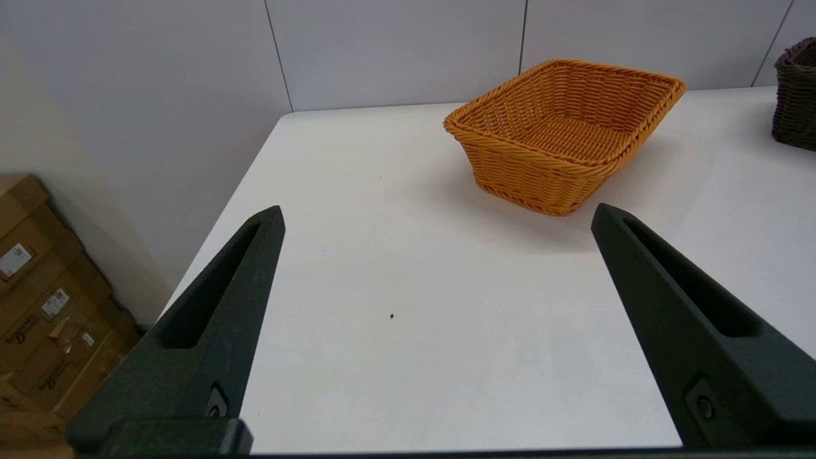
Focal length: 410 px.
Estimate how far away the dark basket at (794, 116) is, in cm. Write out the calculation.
Physical span: about 13.3 cm
Opposite edges: (794, 46), (794, 145)
Apparent span = 145 - 46 = 99 px
Distance = focal length * physical span / apparent span = 410 * 13.3 / 99 = 55.1 cm
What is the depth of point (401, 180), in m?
0.532
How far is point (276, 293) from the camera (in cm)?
39.4
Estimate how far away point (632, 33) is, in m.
0.641
